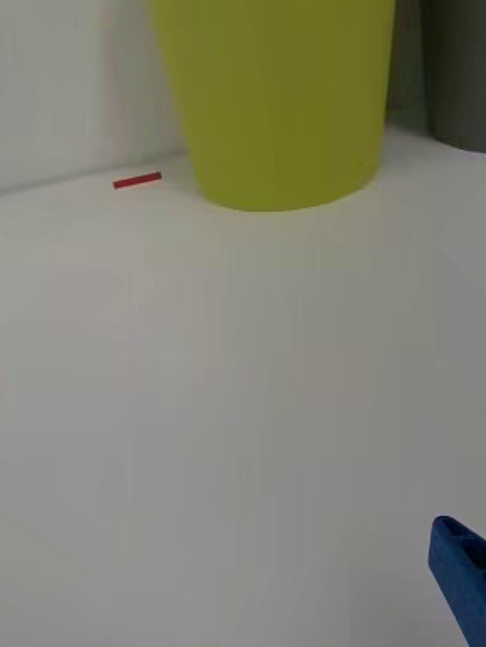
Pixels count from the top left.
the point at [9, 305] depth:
47 centimeters
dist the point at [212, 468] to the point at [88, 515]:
6 centimeters
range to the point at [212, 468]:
31 centimeters
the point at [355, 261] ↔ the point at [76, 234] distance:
24 centimeters
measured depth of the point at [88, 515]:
30 centimeters
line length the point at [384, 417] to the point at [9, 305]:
28 centimeters
